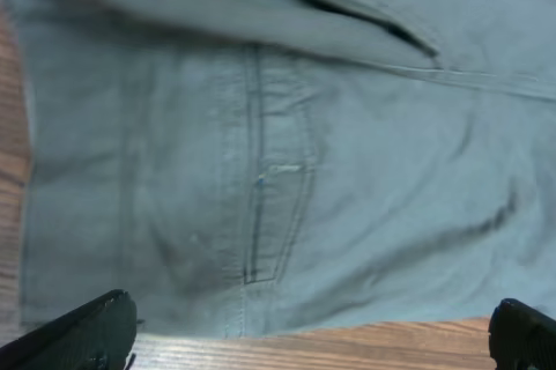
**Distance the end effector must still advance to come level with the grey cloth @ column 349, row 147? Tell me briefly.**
Around 5.9 inches forward.

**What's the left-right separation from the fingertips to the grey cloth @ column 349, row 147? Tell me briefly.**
Just about 0.9 inches to the right.

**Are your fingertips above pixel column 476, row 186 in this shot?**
No.

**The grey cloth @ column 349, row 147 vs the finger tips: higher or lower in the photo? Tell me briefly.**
In the photo, the grey cloth @ column 349, row 147 appears higher than the finger tips.

